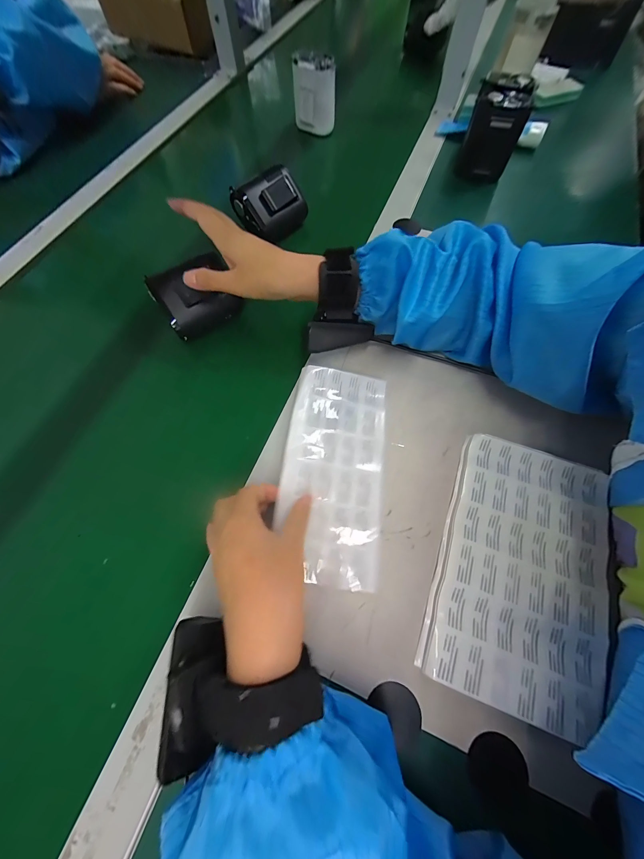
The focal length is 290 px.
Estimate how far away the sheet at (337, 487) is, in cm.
26.3
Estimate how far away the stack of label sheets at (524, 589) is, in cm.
23.3
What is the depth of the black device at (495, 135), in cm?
39.9
